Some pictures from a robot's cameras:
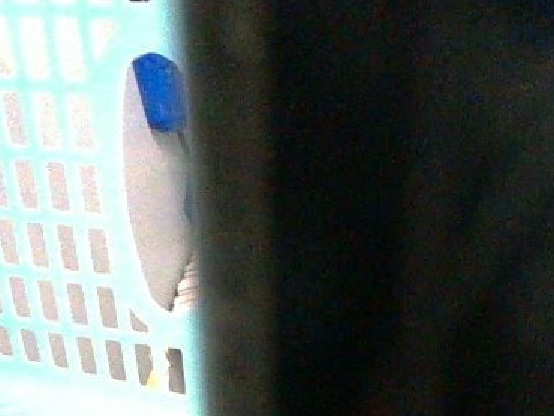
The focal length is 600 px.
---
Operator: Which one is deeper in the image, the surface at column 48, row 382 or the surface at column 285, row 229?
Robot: surface at column 48, row 382
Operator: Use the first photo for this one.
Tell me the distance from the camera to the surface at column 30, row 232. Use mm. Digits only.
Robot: 300
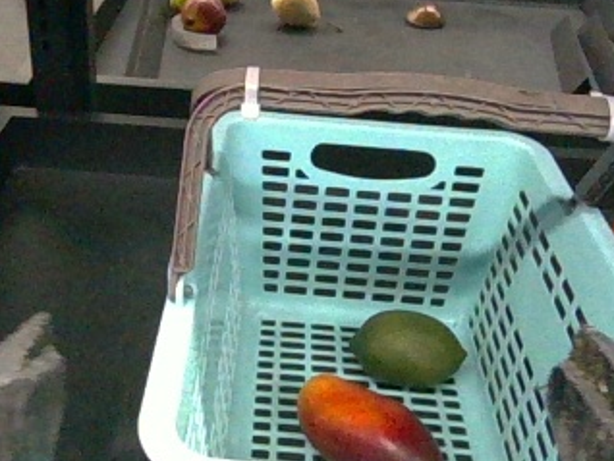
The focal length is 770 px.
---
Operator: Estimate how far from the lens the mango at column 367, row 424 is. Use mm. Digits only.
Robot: 541
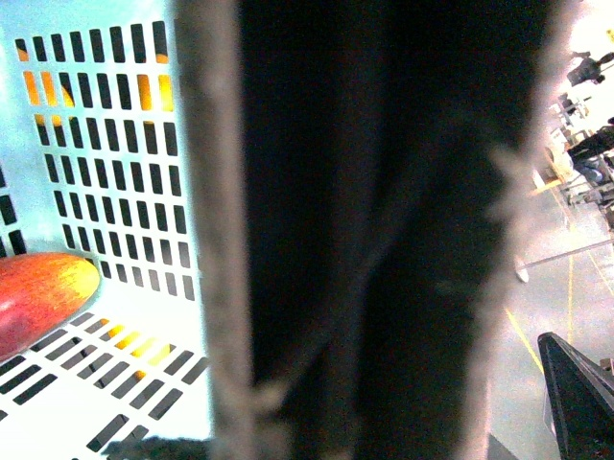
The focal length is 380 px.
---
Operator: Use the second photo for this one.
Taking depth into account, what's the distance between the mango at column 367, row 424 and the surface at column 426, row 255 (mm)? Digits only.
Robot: 212
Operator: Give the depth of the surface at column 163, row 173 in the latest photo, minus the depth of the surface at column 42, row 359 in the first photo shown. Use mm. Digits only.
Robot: -56
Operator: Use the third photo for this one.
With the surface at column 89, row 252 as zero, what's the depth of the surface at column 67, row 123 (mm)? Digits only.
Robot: -41
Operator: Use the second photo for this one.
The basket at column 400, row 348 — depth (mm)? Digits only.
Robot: 611
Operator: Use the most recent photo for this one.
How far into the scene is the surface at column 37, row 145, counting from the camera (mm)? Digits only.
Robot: 277
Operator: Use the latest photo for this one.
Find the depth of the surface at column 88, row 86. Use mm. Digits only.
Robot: 243
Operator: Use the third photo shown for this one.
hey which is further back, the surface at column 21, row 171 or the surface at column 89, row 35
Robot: surface at column 21, row 171
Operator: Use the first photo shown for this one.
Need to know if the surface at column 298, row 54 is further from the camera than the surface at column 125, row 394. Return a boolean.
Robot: False
